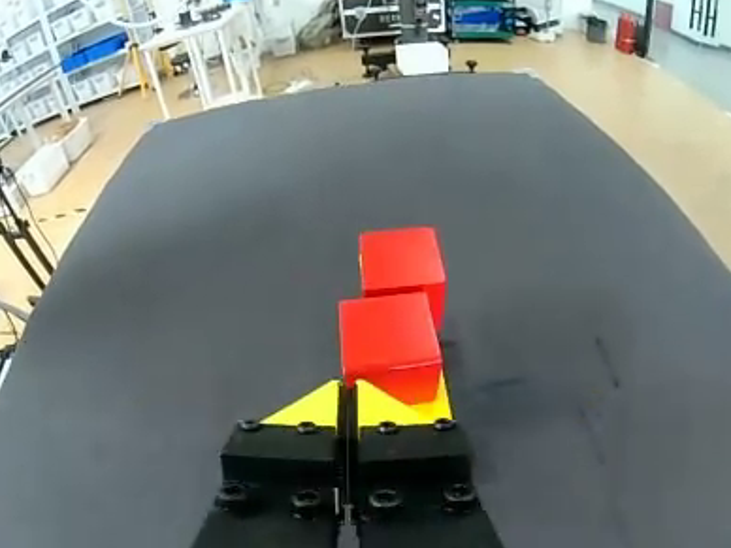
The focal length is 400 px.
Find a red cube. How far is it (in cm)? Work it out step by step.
Location: (385, 334)
Opposite edges: (342, 354), (438, 346)
Size in pixels = sqrt((438 - 342)**2 + (354 - 346)**2) = 96 px
Physical size ~ 3.0 cm
Depth = focal length * physical size / size in pixels = 400 * 3.0 / 96 = 12.5 cm
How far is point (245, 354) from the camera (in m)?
0.260
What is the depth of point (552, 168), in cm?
39.0
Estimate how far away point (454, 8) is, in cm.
335.3
